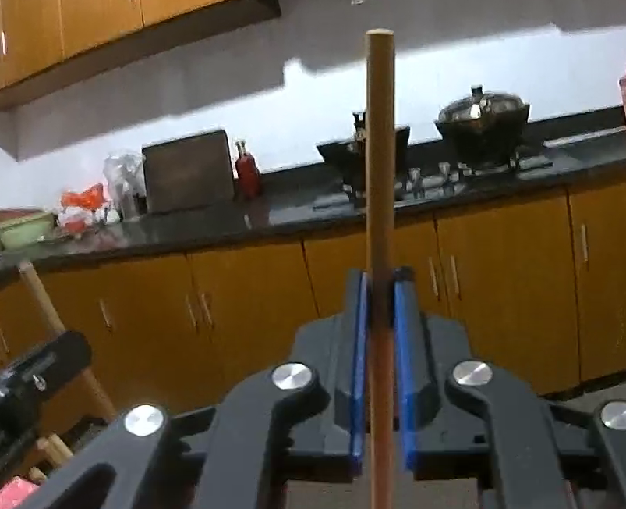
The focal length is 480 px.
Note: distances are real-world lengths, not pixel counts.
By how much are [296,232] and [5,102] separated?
1.776 metres

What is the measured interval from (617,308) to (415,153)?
0.928 metres

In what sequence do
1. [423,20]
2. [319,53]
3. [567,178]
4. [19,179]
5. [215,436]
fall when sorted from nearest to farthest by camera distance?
[215,436]
[567,178]
[423,20]
[319,53]
[19,179]

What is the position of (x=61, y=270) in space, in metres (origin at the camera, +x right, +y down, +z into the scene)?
(-0.934, 0.096, 1.615)

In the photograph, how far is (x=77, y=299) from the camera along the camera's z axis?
1631 mm

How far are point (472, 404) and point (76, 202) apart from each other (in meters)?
2.301

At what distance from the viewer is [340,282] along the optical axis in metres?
1.371

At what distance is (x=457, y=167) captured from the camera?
4.788ft

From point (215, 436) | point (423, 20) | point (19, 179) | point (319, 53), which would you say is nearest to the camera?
point (215, 436)

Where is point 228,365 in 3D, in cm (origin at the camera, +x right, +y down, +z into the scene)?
(-28.4, 37.1, 154.7)

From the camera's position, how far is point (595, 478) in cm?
6.4

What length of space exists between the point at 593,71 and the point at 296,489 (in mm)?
1818

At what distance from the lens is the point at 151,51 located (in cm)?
181.8

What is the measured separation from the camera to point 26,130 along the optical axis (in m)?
2.198

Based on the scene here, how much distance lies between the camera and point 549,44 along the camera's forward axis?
153.0 centimetres

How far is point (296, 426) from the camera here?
3.08 inches

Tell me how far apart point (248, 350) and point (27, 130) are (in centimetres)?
175.5

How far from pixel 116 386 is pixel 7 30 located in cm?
156.2

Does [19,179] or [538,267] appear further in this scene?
[19,179]

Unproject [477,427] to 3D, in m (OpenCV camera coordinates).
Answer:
(0.026, 0.030, 0.074)

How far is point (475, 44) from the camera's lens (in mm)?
1600

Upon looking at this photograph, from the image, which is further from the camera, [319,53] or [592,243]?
[319,53]
